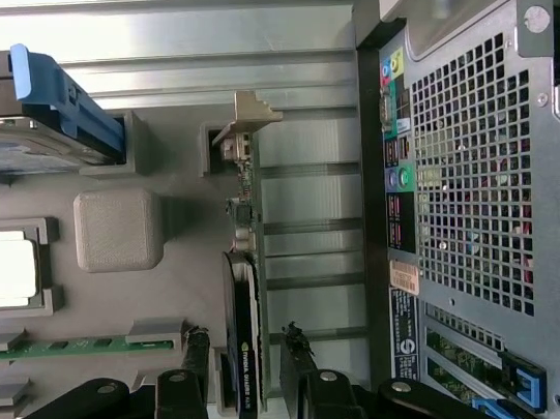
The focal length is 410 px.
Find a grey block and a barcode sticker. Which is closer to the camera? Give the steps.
Grey block: pixel (119, 232), depth ≈ 14.0 cm
Barcode sticker: pixel (405, 274), depth ≈ 25.0 cm
Depths: 14.0 < 25.0
Closer to the camera: grey block
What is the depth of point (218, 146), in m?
0.248
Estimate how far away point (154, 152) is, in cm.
27.8
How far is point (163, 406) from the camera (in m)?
0.089
